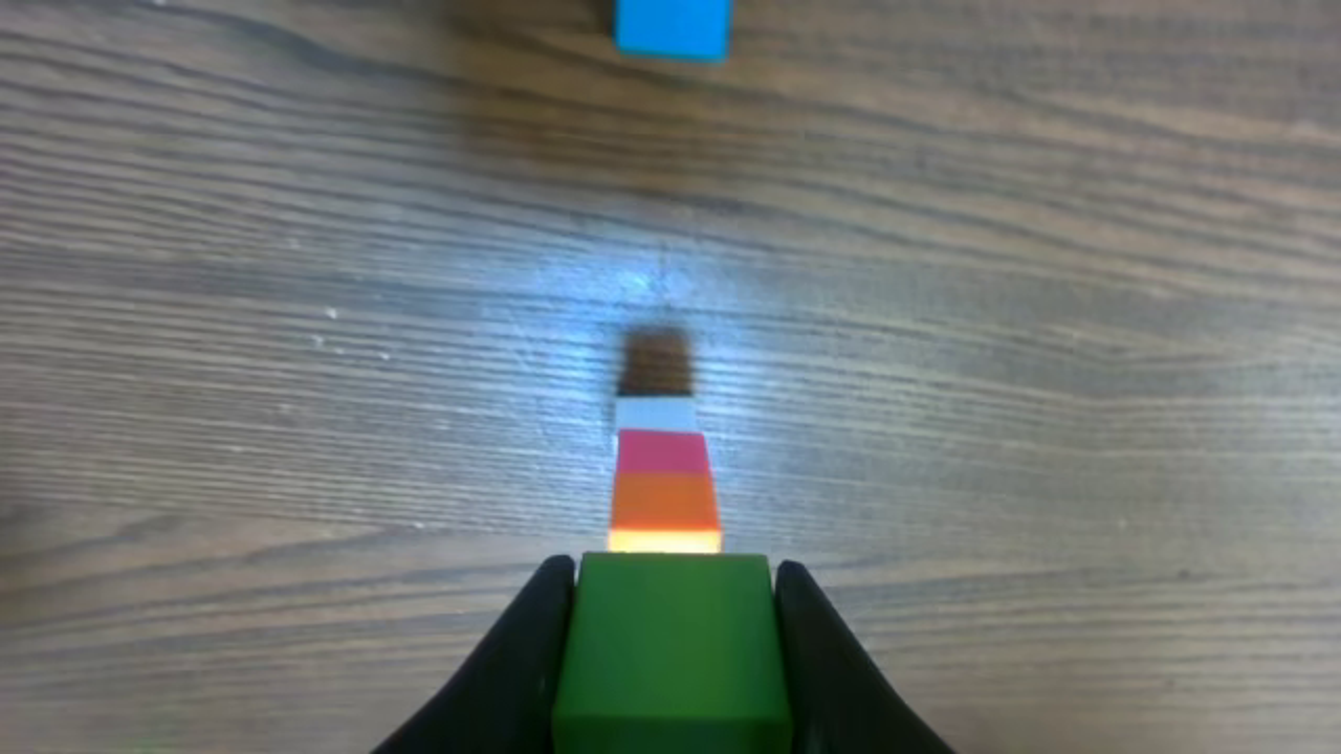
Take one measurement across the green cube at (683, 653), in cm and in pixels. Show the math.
Actual size ~ 2.5 cm
Edges: (566, 653), (780, 653)
Apparent size = 780 - 566 = 214 px
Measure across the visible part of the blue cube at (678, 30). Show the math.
Actual size ~ 2.6 cm
Edges: (617, 30), (728, 30)
Apparent size = 728 - 617 = 111 px
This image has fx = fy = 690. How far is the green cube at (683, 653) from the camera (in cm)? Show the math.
Distance = focal length * actual size / apparent size = 690 * 2.5 / 214 = 8.1 cm
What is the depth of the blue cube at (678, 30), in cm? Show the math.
Distance = focal length * actual size / apparent size = 690 * 2.6 / 111 = 16.2 cm
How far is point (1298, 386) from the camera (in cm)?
23.8
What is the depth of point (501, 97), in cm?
18.8
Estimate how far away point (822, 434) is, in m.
0.236
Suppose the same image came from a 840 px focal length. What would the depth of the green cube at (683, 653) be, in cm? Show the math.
Distance = focal length * actual size / apparent size = 840 * 2.5 / 214 = 9.8 cm
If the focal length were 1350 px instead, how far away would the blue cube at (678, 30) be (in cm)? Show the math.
Distance = focal length * actual size / apparent size = 1350 * 2.6 / 111 = 31.6 cm
